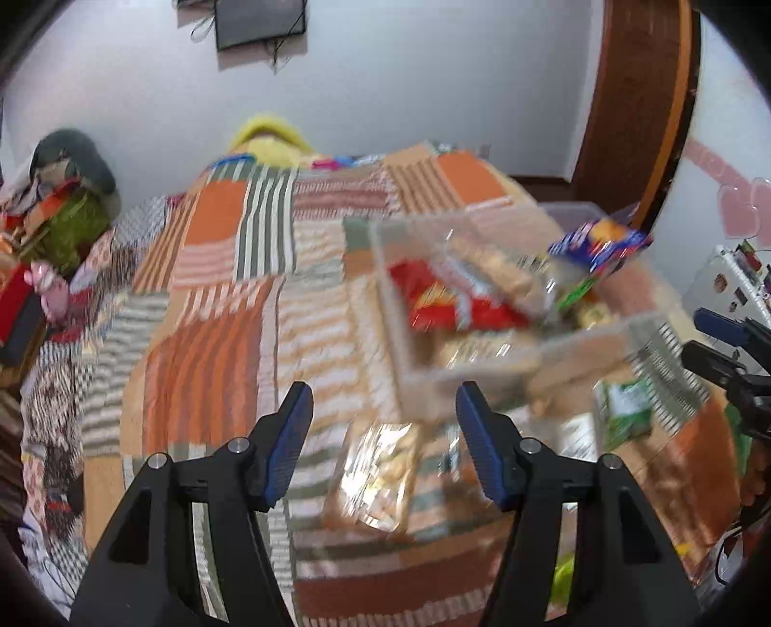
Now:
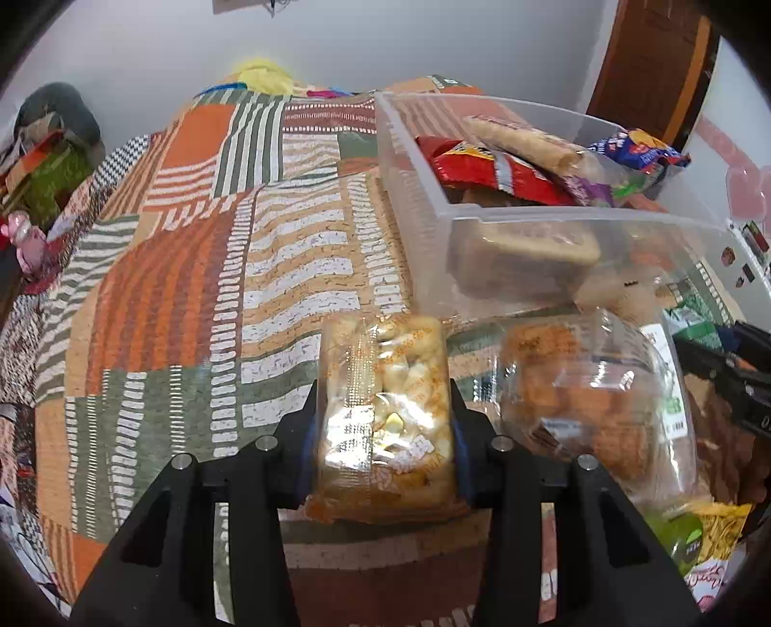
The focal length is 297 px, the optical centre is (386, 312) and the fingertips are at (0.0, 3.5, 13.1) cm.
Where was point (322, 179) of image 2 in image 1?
[331, 279]
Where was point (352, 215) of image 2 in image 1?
[356, 327]
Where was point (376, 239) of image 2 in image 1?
[374, 350]
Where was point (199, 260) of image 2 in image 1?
[238, 359]
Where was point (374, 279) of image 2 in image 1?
[373, 386]
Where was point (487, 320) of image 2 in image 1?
[454, 414]
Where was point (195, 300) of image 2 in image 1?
[240, 394]
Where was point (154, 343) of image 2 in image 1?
[210, 424]
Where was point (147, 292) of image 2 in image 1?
[197, 382]
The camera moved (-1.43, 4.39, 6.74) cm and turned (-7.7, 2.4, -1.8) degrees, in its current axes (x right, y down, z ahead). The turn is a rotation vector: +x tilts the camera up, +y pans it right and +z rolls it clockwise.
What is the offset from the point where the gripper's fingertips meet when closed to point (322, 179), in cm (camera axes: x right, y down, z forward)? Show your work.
Match in image 1: (331, 279)
Lens distortion: too large to triangulate
Estimated depth ~ 25.7 cm
Right of the camera ~ -6.1 cm
Down from the camera ~ -12.6 cm
From the fingertips = (right, down, depth) - fingertips = (-6.1, -12.6, 25.7) - (0.0, 3.5, 13.1) = (-6.1, -16.1, 12.6) cm
Between the fingers? no
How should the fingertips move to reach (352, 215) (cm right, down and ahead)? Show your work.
Match in image 1: (356, 327)
Lens distortion: small
Corrected for the turn = (356, 327) rotated by (7.7, -2.4, 1.8) degrees = (343, 286)
Disparity in y = 286 - 215 = 71 px
Pixels from centre = 286 - 312 = -26 px
Depth = (focal length * move down - pixels from centre * move ahead) / disparity = (297 * 4.39 - (-26) * 6.74) / 71 = (1303.83 - (-175.24)) / 71 = 1479.07 / 71 = 20.8 cm
Right of the camera ~ -2.4 cm
Down from the camera ~ -7.1 cm
From the fingertips = (right, down, depth) - fingertips = (-2.4, -7.1, 20.8) - (0.0, 3.5, 13.1) = (-2.4, -10.6, 7.7) cm
Between the fingers? no
